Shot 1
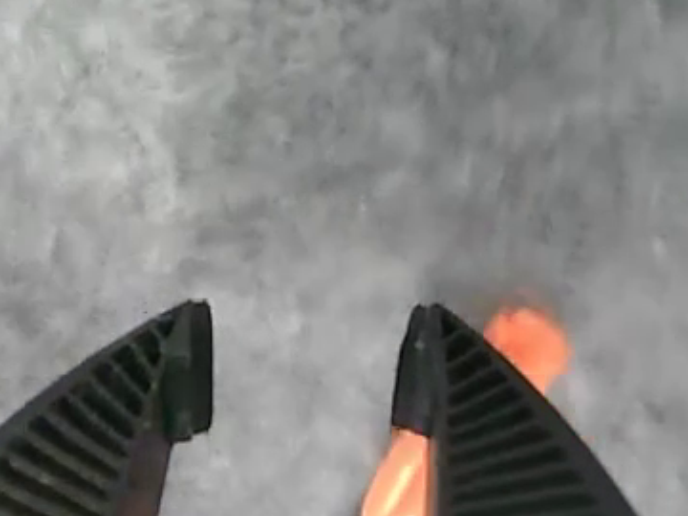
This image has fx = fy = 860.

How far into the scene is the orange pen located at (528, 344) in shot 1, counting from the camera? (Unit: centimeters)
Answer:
13.9
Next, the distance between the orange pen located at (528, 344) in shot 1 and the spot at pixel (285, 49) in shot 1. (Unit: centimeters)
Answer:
6.1
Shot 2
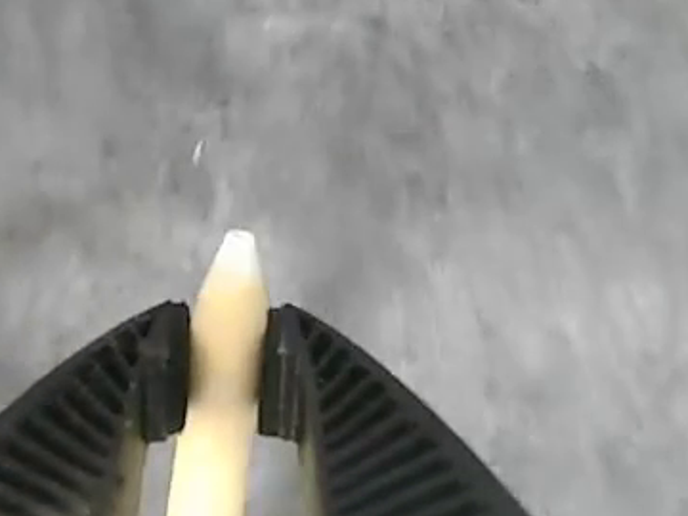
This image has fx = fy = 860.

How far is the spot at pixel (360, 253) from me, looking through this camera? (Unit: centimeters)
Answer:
16.8
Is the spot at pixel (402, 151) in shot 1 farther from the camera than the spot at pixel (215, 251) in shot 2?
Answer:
nope
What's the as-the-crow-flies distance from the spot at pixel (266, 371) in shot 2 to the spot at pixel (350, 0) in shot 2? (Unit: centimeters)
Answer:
7.0
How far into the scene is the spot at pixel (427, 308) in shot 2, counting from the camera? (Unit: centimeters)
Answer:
17.1
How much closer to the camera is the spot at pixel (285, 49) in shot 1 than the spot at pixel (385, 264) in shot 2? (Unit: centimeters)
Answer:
2.9
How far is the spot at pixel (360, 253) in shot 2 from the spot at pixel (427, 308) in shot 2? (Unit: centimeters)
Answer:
1.7
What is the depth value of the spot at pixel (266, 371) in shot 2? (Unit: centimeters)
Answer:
13.4
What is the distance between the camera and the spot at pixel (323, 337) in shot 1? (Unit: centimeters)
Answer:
14.7
